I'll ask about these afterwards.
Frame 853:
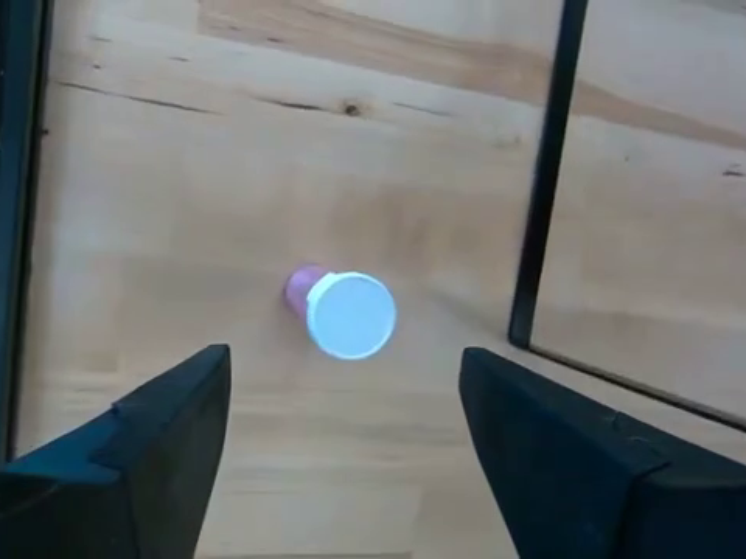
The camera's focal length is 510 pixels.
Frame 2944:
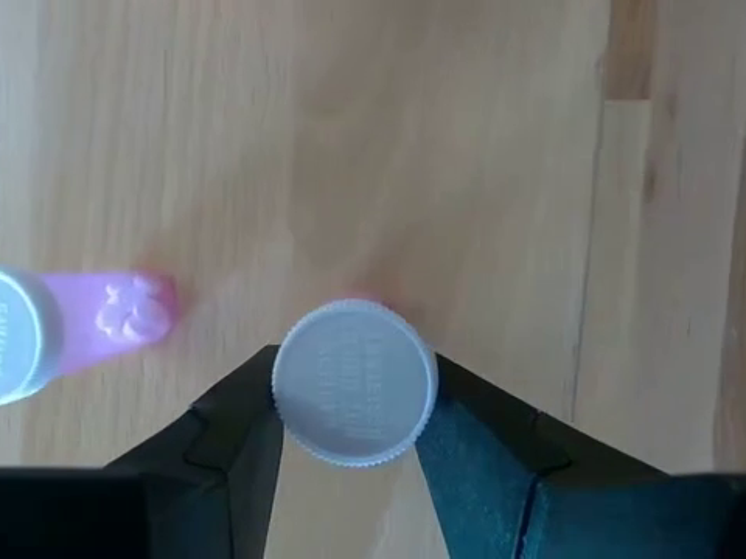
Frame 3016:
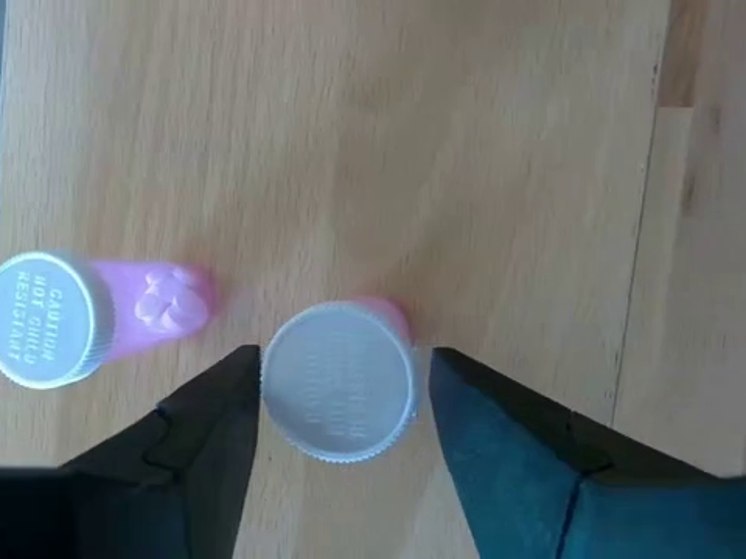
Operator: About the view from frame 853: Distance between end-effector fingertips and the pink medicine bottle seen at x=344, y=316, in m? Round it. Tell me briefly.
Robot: The pink medicine bottle seen at x=344, y=316 is 0.04 metres away.
